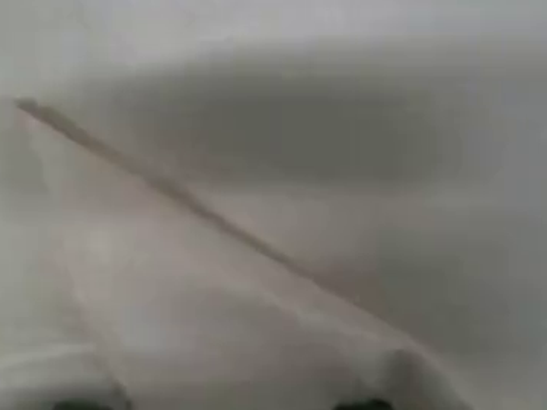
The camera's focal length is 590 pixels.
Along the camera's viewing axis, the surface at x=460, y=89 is 5.3 inches out.
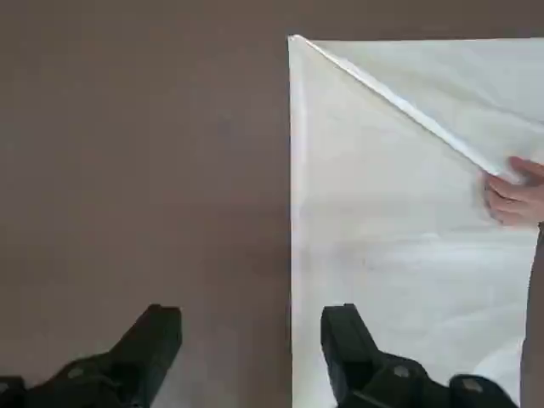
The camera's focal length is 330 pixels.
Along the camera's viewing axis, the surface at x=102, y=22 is 21.9 inches out.
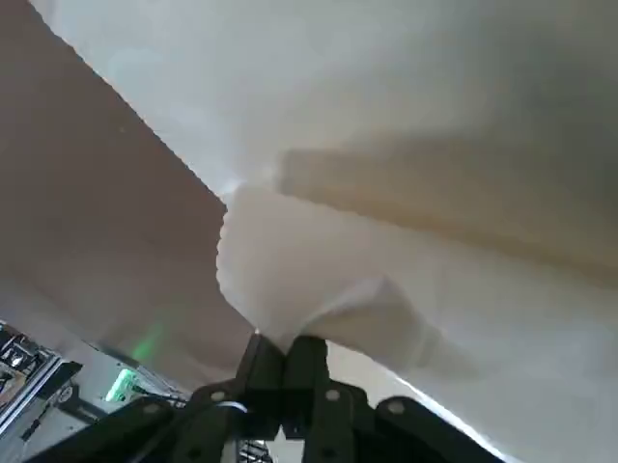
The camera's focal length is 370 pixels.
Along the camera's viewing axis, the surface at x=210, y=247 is 12.9 inches out.
